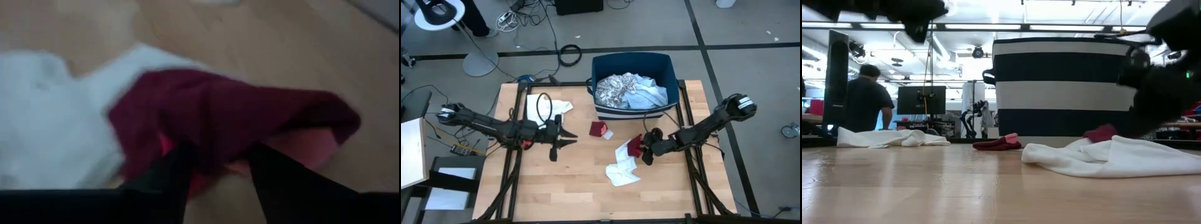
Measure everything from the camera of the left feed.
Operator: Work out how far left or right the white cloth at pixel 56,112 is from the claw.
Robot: Left 0.127 meters
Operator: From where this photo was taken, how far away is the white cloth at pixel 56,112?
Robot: 0.161 meters
